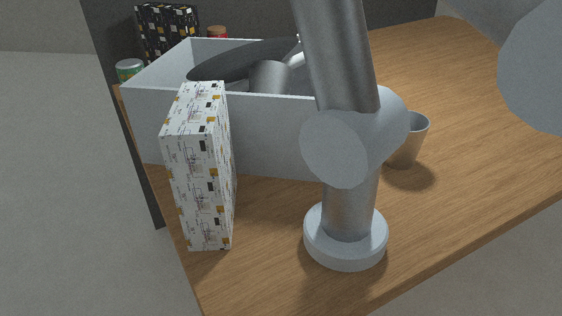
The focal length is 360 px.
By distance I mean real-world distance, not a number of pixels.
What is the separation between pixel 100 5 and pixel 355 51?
92.9 centimetres

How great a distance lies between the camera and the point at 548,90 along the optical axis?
234mm

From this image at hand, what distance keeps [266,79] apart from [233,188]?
20.3cm

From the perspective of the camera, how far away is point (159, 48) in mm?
1007

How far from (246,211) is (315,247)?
0.517 ft

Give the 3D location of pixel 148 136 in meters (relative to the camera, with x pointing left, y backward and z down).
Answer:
(0.259, -0.694, -0.041)

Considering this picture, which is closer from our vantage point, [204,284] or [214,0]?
[204,284]

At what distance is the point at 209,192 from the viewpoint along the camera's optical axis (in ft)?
1.564

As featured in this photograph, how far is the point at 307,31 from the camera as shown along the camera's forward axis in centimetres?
37.5

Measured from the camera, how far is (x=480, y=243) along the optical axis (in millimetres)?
558

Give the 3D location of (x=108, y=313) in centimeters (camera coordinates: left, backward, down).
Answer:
(58.4, -120.3, 52.5)

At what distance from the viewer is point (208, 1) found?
3.771 feet

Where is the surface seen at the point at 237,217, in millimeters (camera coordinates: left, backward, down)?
(74, -601, 100)

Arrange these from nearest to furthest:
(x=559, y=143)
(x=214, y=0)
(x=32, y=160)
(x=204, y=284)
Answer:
1. (x=204, y=284)
2. (x=559, y=143)
3. (x=214, y=0)
4. (x=32, y=160)

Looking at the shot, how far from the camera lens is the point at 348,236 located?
496 millimetres

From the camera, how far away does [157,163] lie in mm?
730

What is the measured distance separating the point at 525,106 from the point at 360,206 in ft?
0.815

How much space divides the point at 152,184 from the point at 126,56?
61.5 centimetres

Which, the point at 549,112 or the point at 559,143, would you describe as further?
the point at 559,143

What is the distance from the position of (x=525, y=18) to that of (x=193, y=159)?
1.165ft

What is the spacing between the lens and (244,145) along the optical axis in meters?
0.657

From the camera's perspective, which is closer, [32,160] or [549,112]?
[549,112]

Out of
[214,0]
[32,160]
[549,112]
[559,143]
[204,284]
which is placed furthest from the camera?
[32,160]
